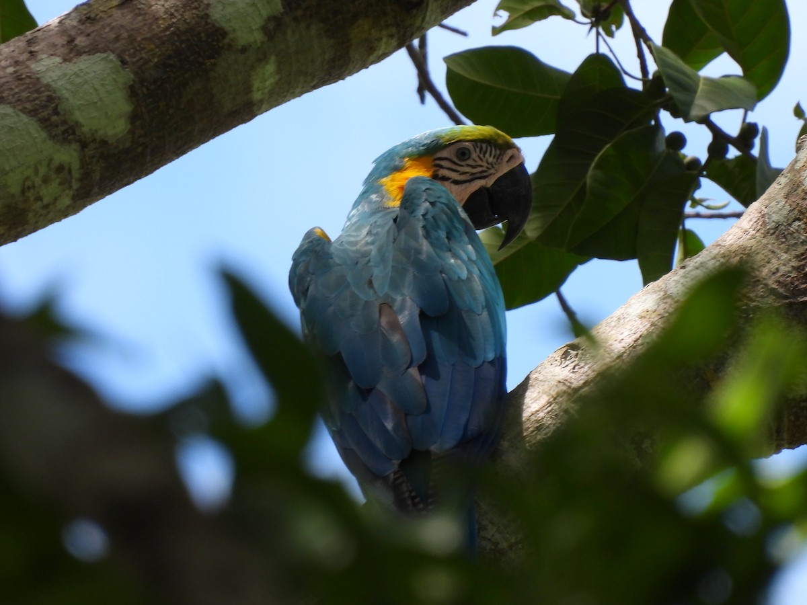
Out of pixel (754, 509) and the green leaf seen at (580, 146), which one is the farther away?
the green leaf seen at (580, 146)
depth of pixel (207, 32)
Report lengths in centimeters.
94.8 centimeters
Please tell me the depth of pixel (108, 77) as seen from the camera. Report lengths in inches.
36.3 inches
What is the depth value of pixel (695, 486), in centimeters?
58.5 centimeters
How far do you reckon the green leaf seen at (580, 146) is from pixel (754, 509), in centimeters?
64.3 centimeters
